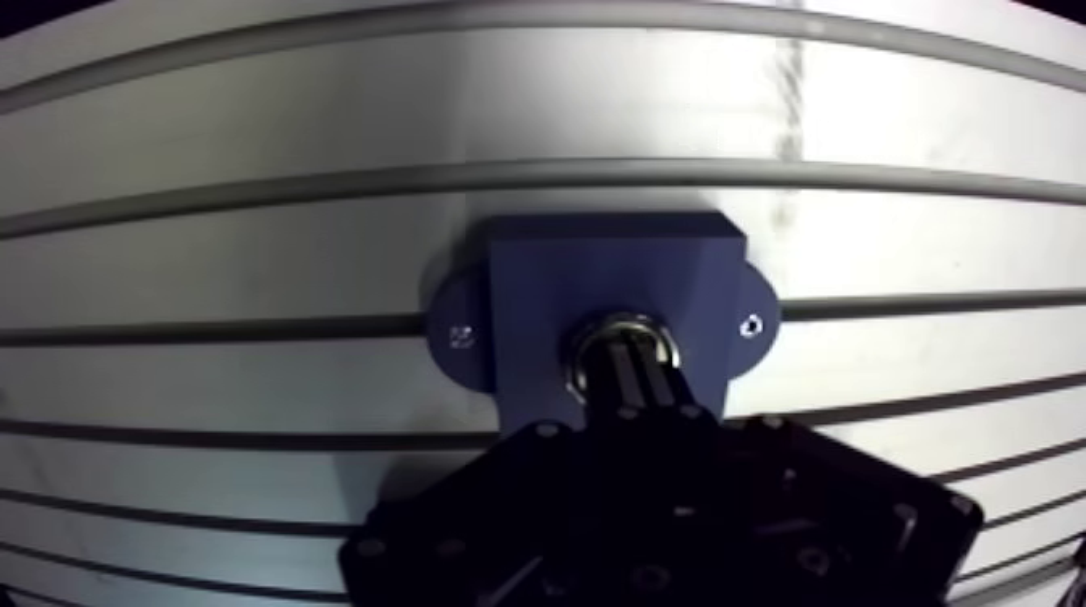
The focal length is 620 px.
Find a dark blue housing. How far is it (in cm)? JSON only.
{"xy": [534, 275], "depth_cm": 17.6}
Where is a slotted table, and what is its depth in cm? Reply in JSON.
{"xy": [905, 131], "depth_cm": 17.9}
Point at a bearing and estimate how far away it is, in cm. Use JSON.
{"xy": [603, 328], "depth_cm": 17.7}
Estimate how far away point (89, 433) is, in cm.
23.4
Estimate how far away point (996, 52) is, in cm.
17.0
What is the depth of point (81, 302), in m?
0.201
